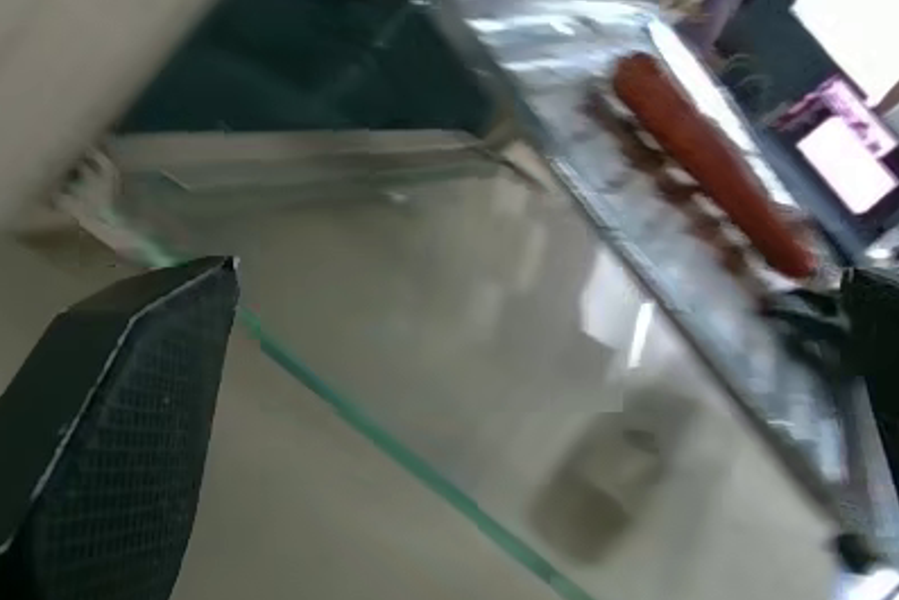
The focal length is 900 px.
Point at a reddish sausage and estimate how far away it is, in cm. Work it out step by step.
Location: (646, 89)
Edges: (624, 62), (808, 274)
Size in the image = sqrt((808 - 624)^2 + (274 - 62)^2) = 281 px
Physical size ≈ 8.6 cm
Distance = focal length * physical size / size in the image = 900 * 8.6 / 281 = 27.5 cm
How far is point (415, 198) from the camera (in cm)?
34.7
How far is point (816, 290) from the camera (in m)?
0.272
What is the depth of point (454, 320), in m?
0.318
